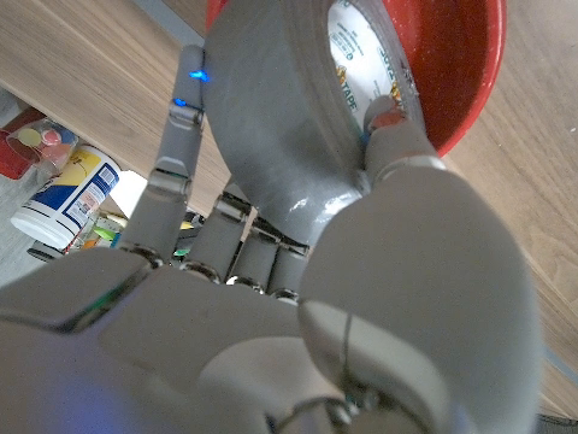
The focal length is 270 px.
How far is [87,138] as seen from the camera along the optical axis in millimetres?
377

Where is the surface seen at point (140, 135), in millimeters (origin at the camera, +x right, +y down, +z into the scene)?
(-186, -94, 337)

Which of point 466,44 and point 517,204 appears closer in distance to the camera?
point 466,44

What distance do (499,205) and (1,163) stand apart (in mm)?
836

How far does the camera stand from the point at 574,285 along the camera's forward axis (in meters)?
0.31

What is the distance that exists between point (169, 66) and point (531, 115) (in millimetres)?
295

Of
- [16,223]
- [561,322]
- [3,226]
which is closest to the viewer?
[561,322]

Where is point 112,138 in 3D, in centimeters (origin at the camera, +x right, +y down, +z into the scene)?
(-23.5, -9.7, 35.9)

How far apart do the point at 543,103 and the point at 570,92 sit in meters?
0.01

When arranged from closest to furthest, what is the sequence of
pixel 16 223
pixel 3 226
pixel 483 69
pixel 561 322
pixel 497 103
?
pixel 483 69 → pixel 497 103 → pixel 561 322 → pixel 16 223 → pixel 3 226

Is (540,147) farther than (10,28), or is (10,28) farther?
(10,28)

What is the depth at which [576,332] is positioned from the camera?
0.38m

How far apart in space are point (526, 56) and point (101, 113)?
0.41 m

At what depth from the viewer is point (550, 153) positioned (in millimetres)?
206

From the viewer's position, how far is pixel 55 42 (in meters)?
0.27

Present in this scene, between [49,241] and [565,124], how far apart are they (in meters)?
0.82

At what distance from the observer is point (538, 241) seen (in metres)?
0.27

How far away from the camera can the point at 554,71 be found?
0.551ft

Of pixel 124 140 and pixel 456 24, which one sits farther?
pixel 124 140

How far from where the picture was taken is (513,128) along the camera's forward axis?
0.656 ft

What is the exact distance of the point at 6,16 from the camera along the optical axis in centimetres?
26.1

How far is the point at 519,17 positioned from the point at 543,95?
0.180 ft

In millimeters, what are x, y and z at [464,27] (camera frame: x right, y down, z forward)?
(89, -89, 137)
